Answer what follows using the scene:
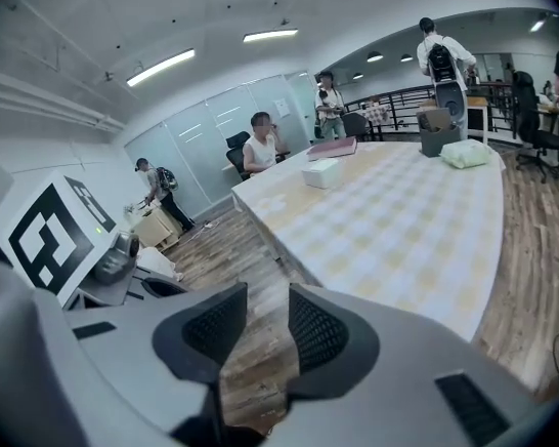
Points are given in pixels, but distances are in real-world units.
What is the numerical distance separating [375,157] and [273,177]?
1.778 feet

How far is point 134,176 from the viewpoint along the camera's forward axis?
2504 millimetres

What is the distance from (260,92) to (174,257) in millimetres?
4169

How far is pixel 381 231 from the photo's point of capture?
12.01 inches

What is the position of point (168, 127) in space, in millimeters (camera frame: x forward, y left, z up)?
(2572, 2470, 2107)

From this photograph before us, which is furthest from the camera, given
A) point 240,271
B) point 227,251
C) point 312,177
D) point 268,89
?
point 268,89

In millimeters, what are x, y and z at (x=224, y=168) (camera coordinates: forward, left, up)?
(3261, 1249, 1246)

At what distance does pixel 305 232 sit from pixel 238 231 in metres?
1.856

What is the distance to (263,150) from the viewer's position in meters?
1.522

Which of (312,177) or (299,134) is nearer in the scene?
(312,177)

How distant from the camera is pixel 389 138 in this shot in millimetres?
2830

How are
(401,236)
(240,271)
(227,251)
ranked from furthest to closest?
1. (227,251)
2. (240,271)
3. (401,236)

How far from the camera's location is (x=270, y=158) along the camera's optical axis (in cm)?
159.9

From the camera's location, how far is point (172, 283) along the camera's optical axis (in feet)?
0.473

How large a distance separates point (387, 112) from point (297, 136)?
2.339m

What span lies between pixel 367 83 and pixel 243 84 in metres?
3.513

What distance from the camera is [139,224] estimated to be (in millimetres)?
2074

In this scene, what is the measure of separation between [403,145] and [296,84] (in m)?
4.460

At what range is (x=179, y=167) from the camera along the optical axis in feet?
9.835

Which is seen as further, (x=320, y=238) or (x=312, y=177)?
(x=312, y=177)

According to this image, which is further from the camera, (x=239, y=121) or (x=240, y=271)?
(x=239, y=121)

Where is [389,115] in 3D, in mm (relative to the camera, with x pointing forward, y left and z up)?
(2552, -2472, 2295)

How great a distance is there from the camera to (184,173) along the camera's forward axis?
3.096 m
